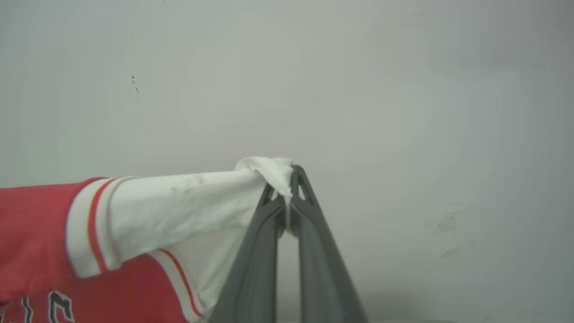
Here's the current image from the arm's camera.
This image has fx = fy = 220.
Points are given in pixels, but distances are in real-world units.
Pixel (385, 115) and pixel (68, 71) are 0.686 meters apart.
Of pixel (385, 115) and pixel (334, 226), the more remote from the camera is pixel (334, 226).
The distance between the lens and pixel (481, 115) is 0.404 meters.
From the lens, pixel (317, 174) is about 0.477 meters away.
Pixel (68, 71) has a depth from the camera of 0.458 meters.
Pixel (322, 97) sits 0.424 meters from the camera.
